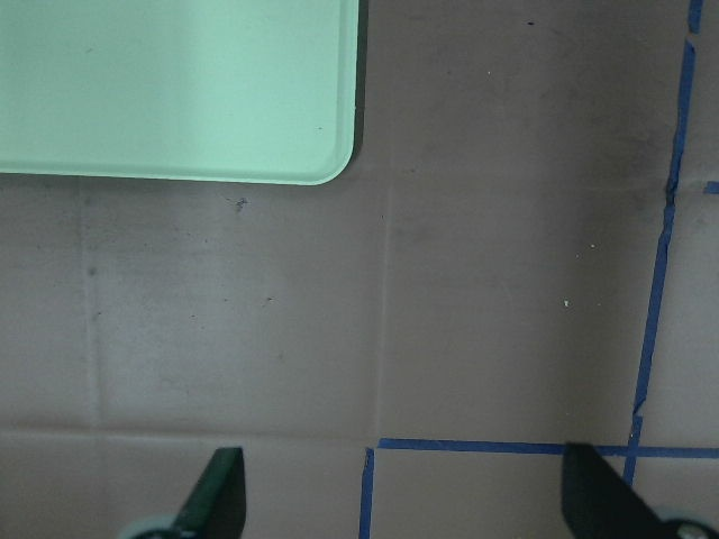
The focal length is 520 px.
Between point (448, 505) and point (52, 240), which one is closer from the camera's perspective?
point (52, 240)

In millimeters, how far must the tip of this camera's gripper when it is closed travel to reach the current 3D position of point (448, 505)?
364

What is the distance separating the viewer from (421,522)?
0.48 metres

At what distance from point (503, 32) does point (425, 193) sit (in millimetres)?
139

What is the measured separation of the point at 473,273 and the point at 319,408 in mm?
180

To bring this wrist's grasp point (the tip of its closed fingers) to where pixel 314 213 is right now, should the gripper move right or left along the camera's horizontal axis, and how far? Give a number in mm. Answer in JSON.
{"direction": "left", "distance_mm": 54}

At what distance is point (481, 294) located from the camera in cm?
44.4

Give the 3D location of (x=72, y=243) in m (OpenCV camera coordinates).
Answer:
(-0.246, -0.019, 0.433)

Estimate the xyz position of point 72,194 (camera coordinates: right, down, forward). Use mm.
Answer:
(-242, -59, 426)

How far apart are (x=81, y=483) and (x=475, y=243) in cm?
41.7

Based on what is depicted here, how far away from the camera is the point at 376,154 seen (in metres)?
0.42

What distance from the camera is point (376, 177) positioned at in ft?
1.39

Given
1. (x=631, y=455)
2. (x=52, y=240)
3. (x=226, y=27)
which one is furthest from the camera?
(x=631, y=455)

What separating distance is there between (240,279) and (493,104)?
9.92 inches

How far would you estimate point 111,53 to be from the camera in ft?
1.32

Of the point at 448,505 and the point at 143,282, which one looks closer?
the point at 143,282

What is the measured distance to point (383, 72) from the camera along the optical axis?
1.345 ft

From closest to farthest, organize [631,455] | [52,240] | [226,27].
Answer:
[226,27] → [52,240] → [631,455]

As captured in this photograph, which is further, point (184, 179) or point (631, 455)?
point (631, 455)

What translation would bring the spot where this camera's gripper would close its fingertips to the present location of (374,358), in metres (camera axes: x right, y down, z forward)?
(-0.004, 0.021, 0.293)

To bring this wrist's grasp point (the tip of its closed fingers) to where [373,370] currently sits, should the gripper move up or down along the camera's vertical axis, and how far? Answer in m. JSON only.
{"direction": "down", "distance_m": 0.031}

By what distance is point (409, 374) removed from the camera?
1.496 feet

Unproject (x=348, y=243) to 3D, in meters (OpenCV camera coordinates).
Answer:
(-0.015, -0.019, 0.435)

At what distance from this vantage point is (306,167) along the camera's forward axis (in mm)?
422

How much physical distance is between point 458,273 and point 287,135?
0.597ft

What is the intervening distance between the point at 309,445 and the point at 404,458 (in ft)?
0.29

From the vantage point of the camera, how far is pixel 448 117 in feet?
1.37
